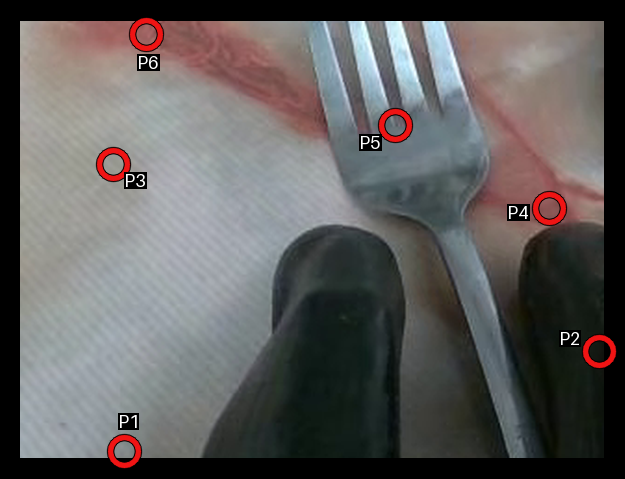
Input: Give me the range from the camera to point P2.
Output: 75 mm.
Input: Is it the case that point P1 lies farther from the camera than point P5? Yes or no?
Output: No.
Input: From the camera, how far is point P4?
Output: 114 mm.
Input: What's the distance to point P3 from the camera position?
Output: 126 mm.
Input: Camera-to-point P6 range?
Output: 141 mm.
